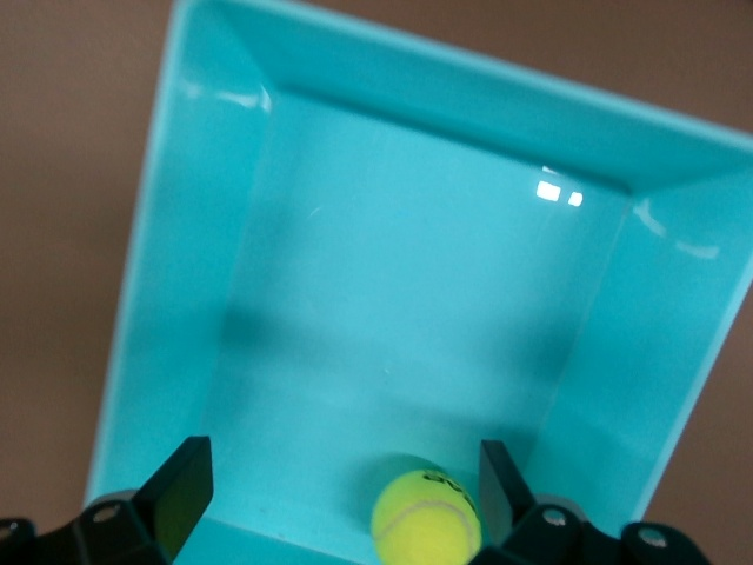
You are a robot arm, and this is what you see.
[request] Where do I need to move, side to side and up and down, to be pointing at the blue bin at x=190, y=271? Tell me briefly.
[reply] 88 millimetres to the left and 58 millimetres up.
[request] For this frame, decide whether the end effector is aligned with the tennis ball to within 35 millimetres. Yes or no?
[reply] No.
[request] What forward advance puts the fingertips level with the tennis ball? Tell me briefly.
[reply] 67 millimetres.
